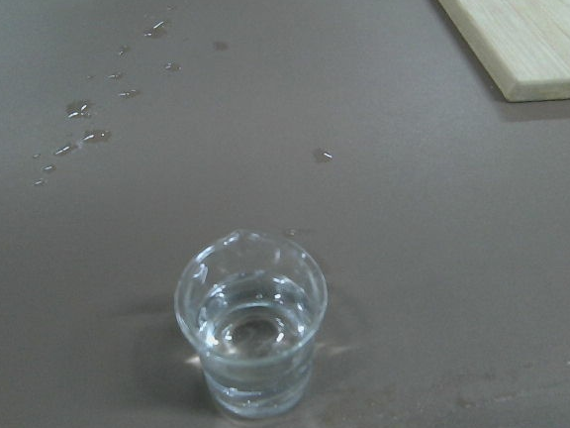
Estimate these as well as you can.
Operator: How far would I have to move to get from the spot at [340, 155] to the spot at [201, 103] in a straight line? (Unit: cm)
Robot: 10.6 cm
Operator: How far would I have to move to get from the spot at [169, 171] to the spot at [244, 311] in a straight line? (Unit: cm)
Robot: 11.7 cm
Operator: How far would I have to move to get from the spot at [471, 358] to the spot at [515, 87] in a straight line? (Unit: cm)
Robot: 19.6 cm
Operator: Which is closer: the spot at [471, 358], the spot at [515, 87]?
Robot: the spot at [471, 358]
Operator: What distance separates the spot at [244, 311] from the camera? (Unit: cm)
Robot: 19.3 cm
